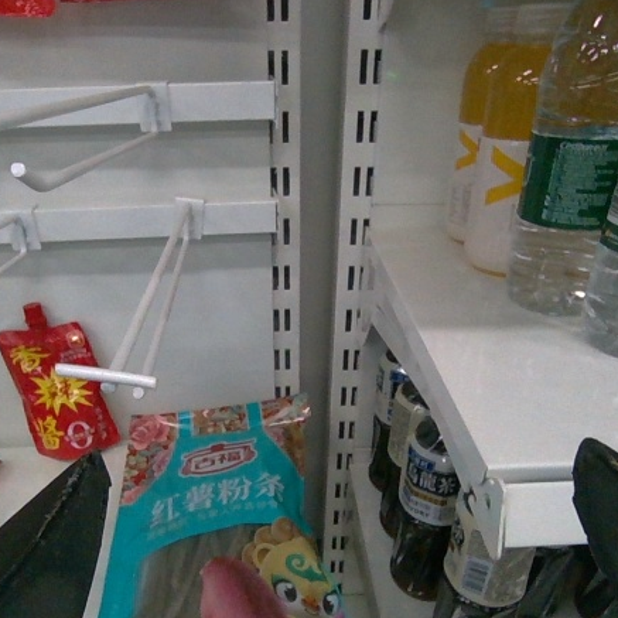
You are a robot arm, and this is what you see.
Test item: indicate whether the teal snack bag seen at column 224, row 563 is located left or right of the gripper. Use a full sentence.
From the hand's current position, the teal snack bag seen at column 224, row 563 is to the left.
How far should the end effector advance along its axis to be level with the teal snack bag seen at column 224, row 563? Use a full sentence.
Along where the gripper points, the separation between its tips and the teal snack bag seen at column 224, row 563 is 21.9 cm.
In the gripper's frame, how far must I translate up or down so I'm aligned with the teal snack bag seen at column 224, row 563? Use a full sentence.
The TCP, moving up or down in the end effector's frame to center on the teal snack bag seen at column 224, row 563, needs to go 29.4 cm down.
